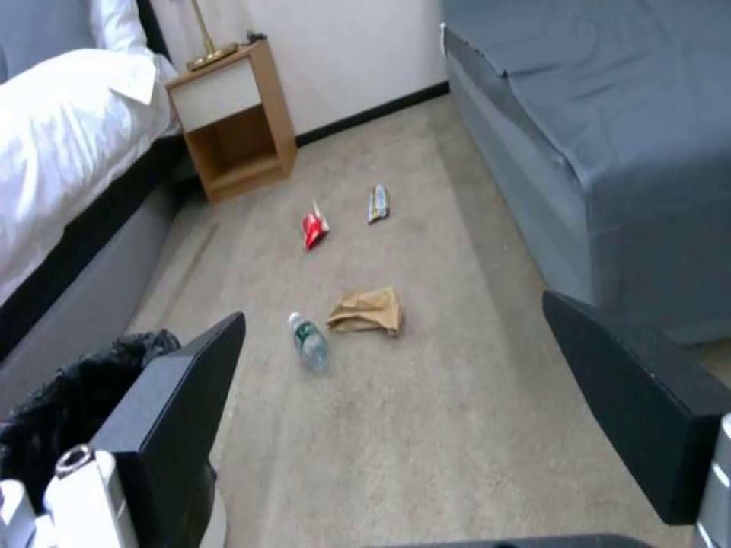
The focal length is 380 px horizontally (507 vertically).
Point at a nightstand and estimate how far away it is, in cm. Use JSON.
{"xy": [229, 103], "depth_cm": 160.5}
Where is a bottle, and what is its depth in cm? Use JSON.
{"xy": [311, 345], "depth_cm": 80.9}
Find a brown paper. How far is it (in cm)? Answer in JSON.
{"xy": [359, 310], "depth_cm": 86.4}
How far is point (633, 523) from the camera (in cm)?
47.8
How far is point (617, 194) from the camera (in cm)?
45.7
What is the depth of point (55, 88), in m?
1.161
